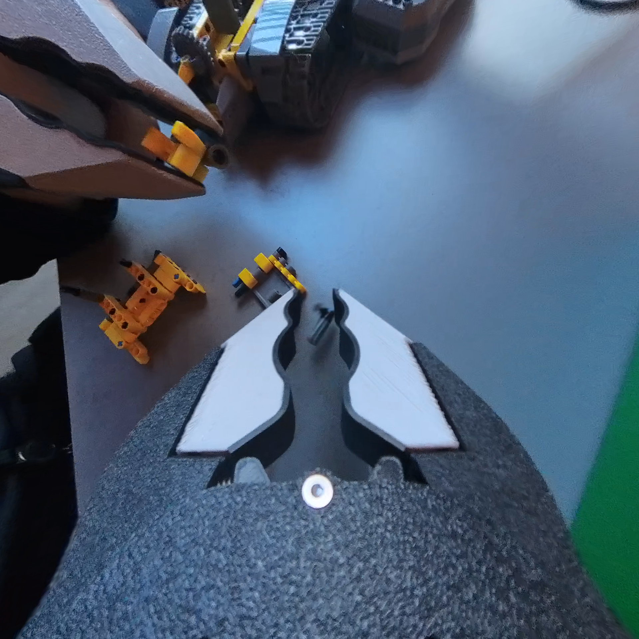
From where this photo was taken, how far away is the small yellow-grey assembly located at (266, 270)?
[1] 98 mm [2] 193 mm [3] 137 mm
2
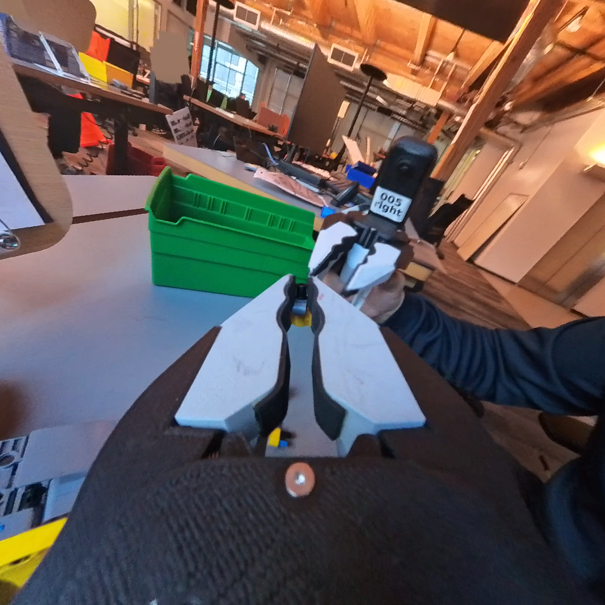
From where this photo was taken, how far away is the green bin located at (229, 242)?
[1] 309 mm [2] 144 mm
1
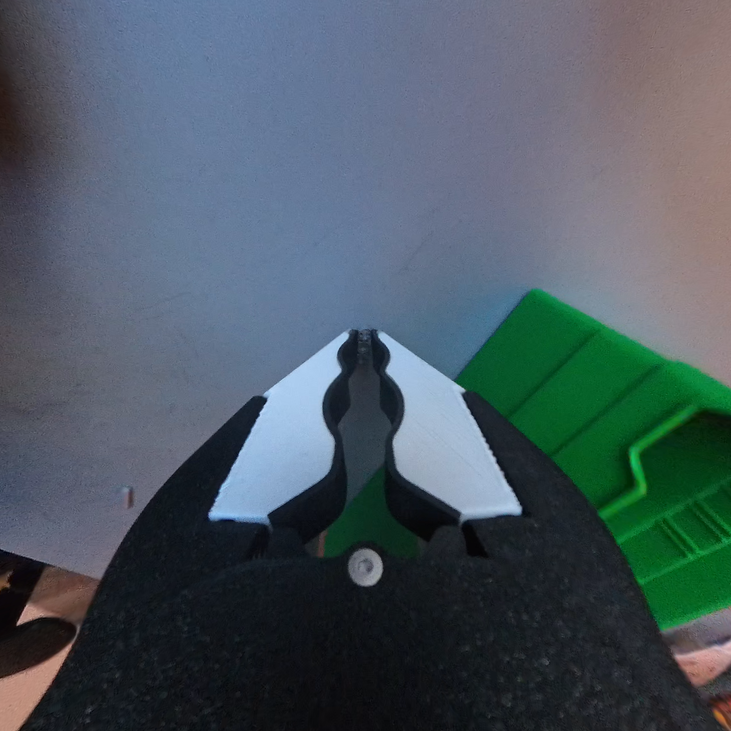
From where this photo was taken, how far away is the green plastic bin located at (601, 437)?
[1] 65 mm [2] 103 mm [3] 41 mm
2
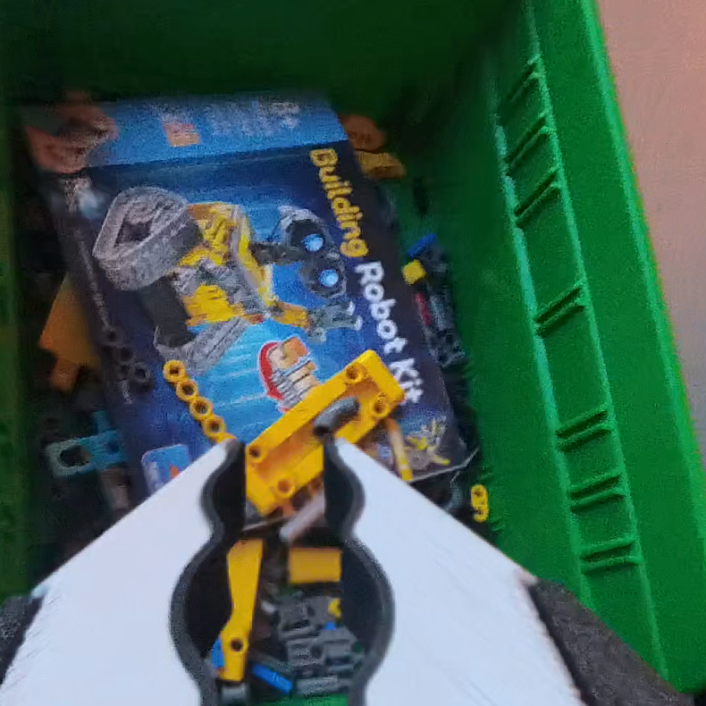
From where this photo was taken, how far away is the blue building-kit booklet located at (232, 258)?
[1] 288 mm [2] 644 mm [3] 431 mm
1
